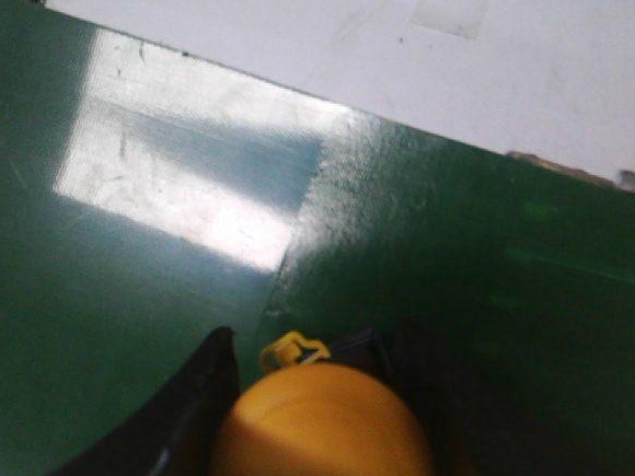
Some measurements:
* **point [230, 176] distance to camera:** 6.7 in
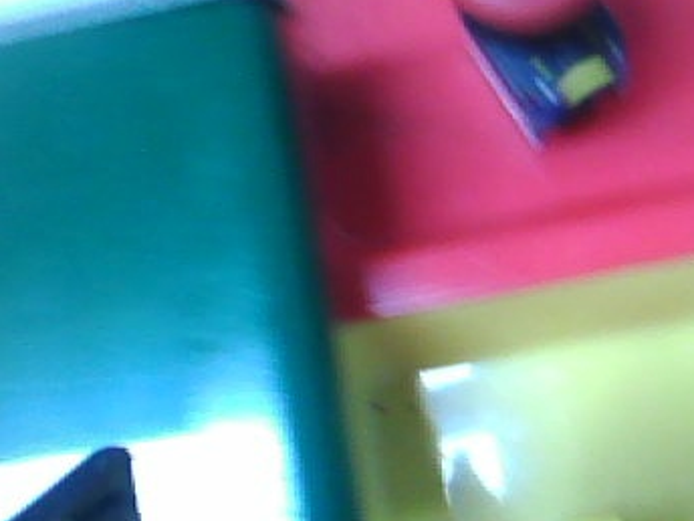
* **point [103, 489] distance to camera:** 4.1 in
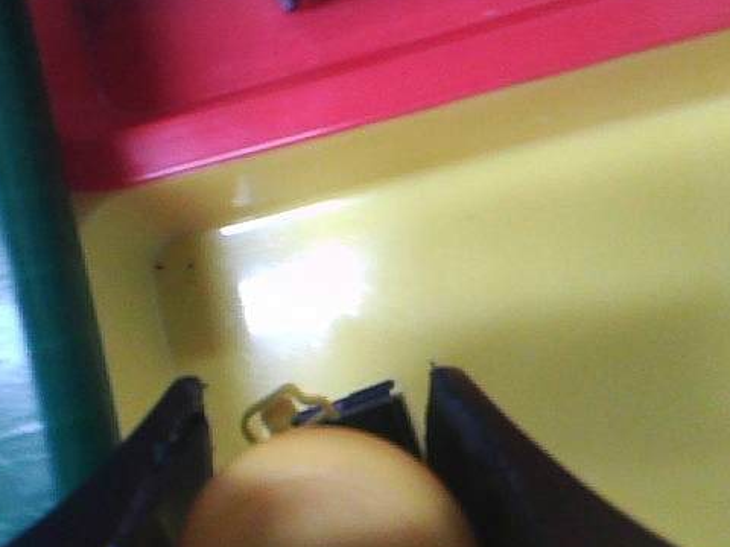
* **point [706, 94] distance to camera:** 7.7 in
